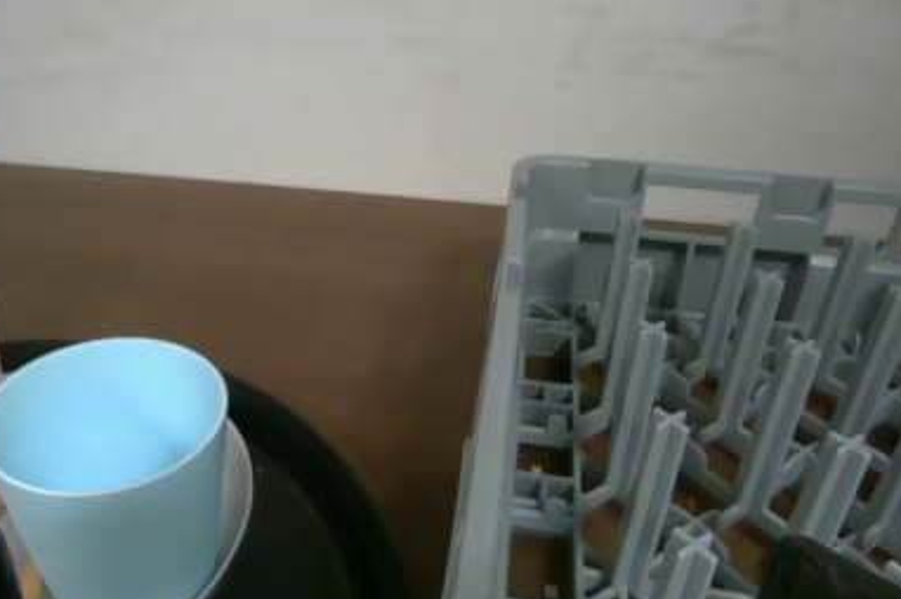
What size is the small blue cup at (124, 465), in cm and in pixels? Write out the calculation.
Physical span: about 9.4 cm
Edge pixels: (66, 348), (191, 597)
Span in the image = sqrt((191 - 66)^2 + (597 - 348)^2) = 279 px
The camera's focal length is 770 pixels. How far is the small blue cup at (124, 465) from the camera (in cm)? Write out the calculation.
Depth = focal length * physical span / span in the image = 770 * 9.4 / 279 = 25.9 cm
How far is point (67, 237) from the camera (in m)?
0.57
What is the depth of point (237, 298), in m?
0.49
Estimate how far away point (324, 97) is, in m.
0.61
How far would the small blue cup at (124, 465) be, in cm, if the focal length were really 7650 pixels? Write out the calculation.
Depth = focal length * physical span / span in the image = 7650 * 9.4 / 279 = 257.7 cm
